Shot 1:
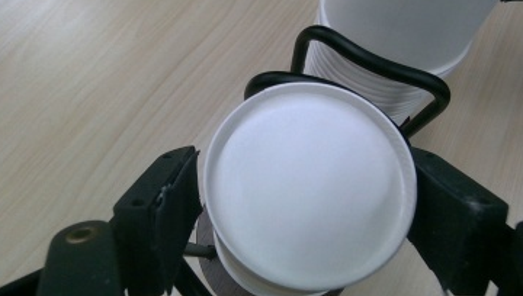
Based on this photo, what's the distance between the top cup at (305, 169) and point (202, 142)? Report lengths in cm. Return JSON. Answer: {"estimate_cm": 18.0}
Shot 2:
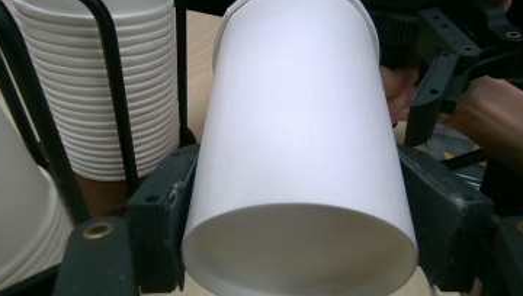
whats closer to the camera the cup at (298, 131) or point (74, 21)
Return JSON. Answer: {"estimate": "cup at (298, 131)"}
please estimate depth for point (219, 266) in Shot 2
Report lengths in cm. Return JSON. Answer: {"estimate_cm": 7.8}
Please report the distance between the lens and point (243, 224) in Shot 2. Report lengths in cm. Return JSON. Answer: {"estimate_cm": 6.4}
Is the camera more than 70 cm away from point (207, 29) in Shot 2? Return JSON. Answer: {"estimate": false}
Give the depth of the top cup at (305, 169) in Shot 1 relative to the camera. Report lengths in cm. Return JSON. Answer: {"estimate_cm": 7.5}
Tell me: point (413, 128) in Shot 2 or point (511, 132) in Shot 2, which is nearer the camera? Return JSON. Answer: {"estimate": "point (413, 128) in Shot 2"}
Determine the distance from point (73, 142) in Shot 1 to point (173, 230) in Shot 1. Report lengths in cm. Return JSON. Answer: {"estimate_cm": 21.3}
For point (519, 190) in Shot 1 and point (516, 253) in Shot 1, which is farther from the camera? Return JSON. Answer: {"estimate": "point (519, 190) in Shot 1"}
